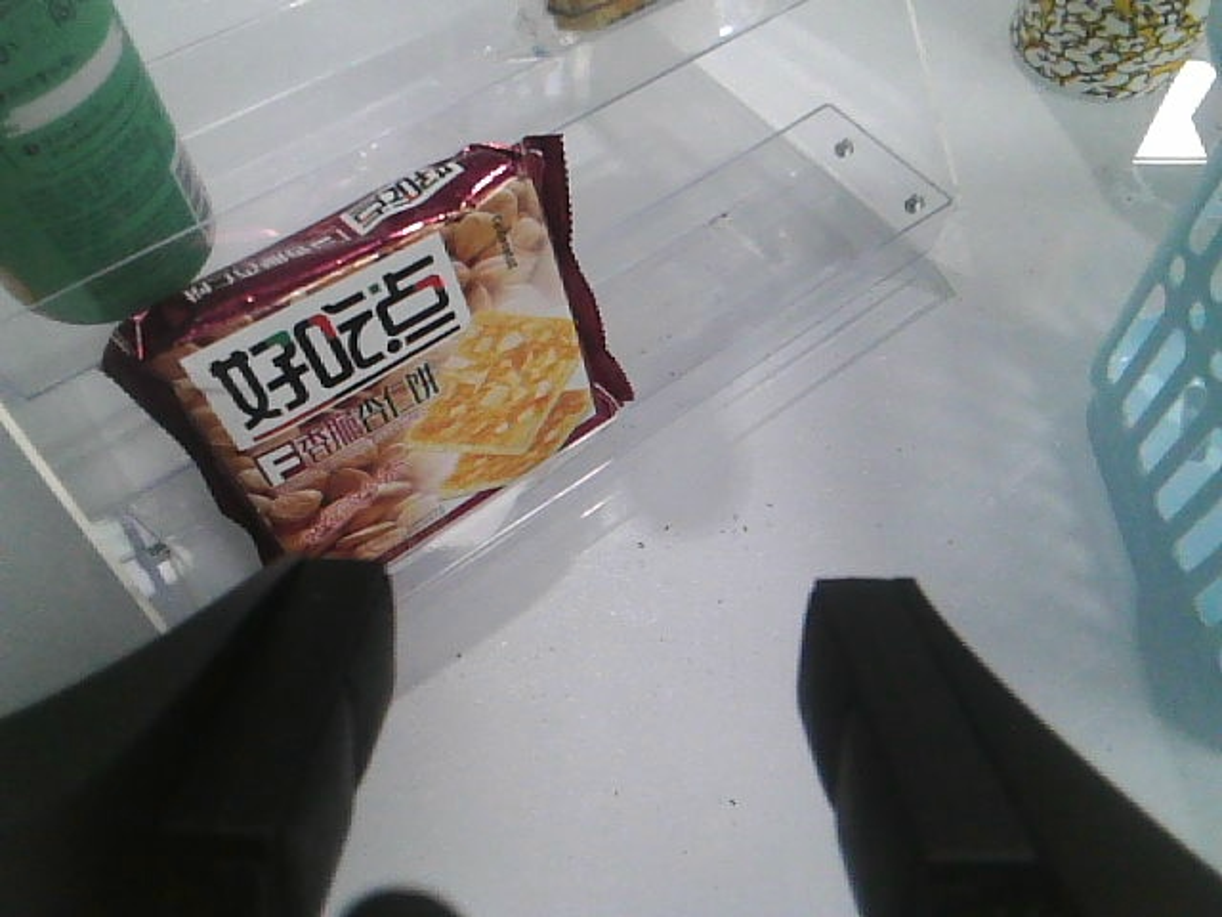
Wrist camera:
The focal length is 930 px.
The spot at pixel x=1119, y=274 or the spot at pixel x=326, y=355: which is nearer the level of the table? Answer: the spot at pixel x=1119, y=274
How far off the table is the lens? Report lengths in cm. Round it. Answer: 33 centimetres
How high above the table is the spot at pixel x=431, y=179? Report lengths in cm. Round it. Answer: 12 centimetres
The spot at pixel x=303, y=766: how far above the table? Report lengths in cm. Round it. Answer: 25 centimetres
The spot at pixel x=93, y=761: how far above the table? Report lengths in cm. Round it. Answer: 26 centimetres
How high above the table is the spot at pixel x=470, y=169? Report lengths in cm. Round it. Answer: 13 centimetres
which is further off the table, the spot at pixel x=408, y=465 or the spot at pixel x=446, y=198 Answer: the spot at pixel x=446, y=198
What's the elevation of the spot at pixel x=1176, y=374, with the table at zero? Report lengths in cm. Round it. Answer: 7 centimetres
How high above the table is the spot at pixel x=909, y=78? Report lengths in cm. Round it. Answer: 0 centimetres
